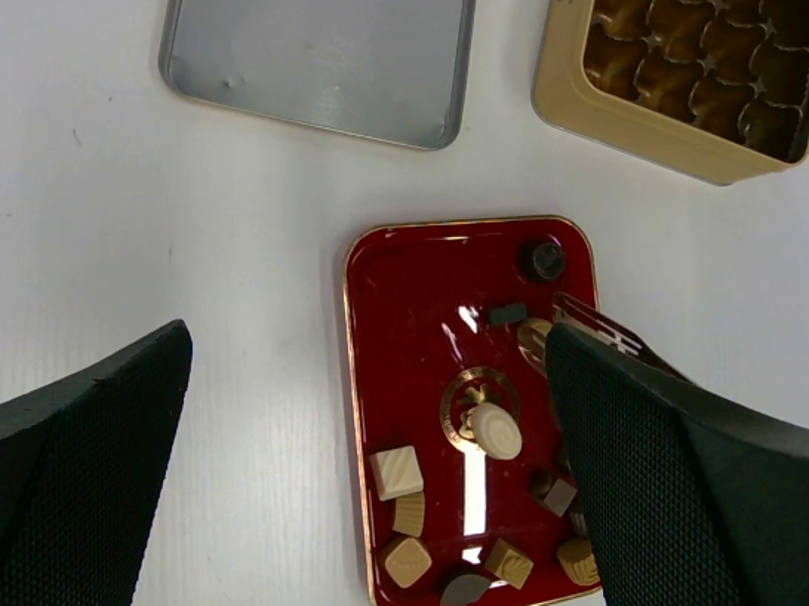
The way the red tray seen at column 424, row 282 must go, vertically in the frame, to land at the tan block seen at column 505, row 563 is down.
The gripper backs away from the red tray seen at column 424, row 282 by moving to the left.
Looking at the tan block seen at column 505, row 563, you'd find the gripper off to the left in this shot.
